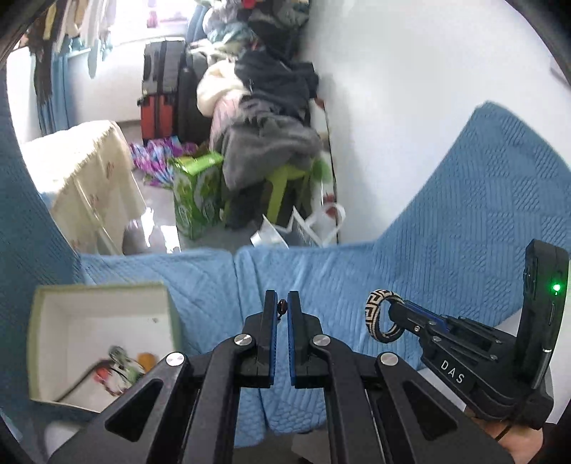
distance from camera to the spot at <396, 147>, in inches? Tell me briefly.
Looks like 21.8 inches.
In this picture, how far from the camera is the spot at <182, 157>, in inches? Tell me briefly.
28.4 inches or so.
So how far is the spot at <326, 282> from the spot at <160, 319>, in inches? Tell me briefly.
My estimate is 13.0 inches.
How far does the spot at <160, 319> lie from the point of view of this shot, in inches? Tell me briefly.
Approximately 12.2 inches.
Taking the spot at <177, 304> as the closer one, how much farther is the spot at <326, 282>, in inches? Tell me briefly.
Just about 4.5 inches.
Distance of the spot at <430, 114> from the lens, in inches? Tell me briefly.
Depth: 16.1 inches.
